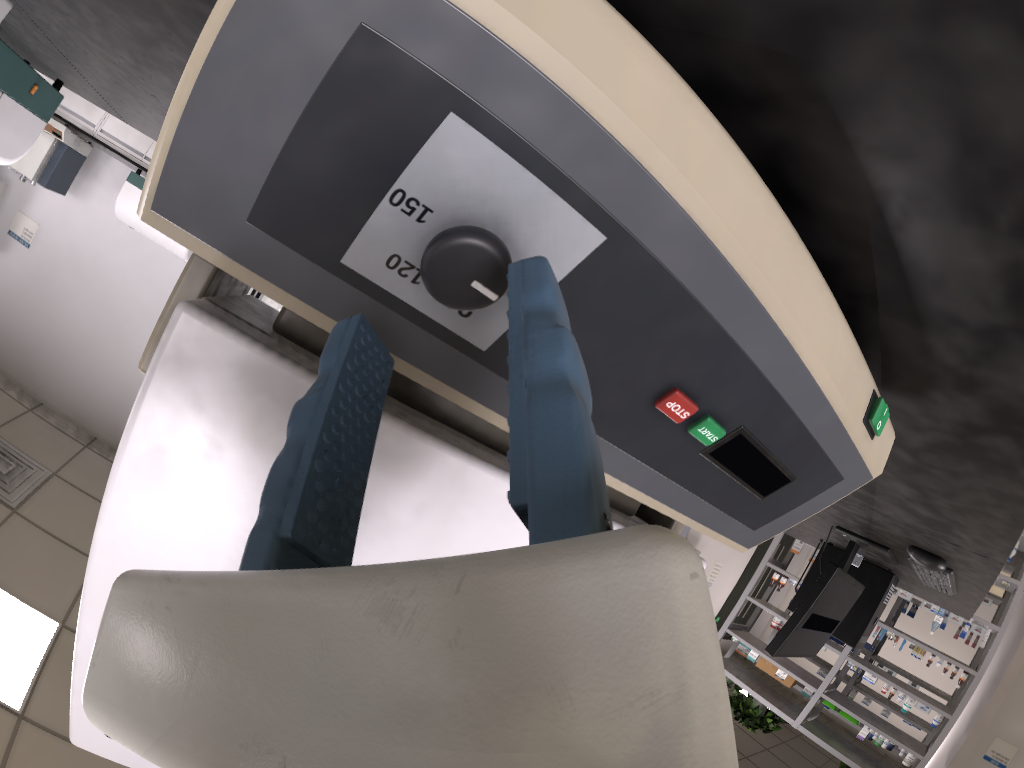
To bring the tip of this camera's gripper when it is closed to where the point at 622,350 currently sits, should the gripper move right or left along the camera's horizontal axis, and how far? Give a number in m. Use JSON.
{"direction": "right", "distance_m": 0.048}

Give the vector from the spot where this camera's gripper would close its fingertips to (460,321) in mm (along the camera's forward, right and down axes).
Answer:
(61, -23, 0)

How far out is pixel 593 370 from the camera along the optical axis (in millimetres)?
217

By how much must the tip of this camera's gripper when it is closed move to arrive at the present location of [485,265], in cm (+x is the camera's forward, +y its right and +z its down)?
(1.8, -1.0, -1.3)

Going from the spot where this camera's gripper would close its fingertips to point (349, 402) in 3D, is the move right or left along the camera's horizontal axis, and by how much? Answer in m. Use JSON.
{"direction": "left", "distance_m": 0.045}

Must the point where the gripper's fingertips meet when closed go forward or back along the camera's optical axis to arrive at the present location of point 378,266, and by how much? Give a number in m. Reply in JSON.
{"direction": "forward", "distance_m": 0.041}

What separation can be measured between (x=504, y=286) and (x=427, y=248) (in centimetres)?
2.9

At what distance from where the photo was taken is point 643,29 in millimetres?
158

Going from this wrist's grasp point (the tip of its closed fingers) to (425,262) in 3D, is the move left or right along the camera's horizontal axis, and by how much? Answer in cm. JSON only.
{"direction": "left", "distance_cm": 3.1}

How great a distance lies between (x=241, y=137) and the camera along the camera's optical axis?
13.4 centimetres

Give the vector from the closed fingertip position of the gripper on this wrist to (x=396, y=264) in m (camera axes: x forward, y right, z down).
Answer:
(0.041, -0.047, -0.021)

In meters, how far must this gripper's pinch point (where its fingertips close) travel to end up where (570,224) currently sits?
0.05

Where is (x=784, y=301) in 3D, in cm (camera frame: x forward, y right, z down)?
(19.2, 12.7, -3.9)

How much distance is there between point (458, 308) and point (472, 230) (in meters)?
0.03

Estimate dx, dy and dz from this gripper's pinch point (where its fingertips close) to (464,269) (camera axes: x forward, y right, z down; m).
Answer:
(0.018, -0.018, -0.012)

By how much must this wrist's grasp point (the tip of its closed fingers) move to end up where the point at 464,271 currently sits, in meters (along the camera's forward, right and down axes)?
(0.019, -0.018, -0.012)

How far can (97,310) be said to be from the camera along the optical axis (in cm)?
259.7

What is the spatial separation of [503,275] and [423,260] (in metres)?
0.03

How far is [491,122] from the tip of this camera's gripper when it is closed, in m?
0.06

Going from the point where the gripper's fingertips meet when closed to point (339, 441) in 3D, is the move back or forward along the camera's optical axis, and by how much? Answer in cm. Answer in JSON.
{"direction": "back", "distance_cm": 2.3}
